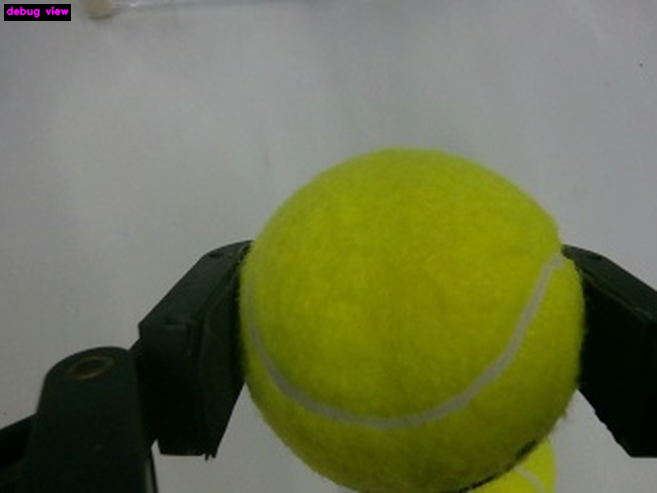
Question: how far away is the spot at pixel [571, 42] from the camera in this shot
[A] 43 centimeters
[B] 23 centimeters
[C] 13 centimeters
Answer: [B]

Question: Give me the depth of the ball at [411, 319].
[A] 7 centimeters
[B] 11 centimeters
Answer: [A]

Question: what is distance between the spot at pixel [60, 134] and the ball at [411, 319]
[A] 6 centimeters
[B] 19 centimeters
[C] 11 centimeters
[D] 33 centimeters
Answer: [B]

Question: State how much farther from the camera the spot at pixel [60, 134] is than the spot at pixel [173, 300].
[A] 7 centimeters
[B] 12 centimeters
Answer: [B]

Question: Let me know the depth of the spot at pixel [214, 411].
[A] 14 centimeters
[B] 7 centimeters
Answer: [B]

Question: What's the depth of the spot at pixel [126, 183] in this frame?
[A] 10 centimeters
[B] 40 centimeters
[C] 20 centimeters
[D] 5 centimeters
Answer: [C]

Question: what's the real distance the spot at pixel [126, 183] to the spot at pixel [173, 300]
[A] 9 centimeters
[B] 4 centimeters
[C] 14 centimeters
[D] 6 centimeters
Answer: [C]

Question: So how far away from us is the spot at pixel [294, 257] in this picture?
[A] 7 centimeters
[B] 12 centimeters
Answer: [A]

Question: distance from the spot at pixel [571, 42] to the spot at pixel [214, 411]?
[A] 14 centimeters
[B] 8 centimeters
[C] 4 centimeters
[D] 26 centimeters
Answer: [D]

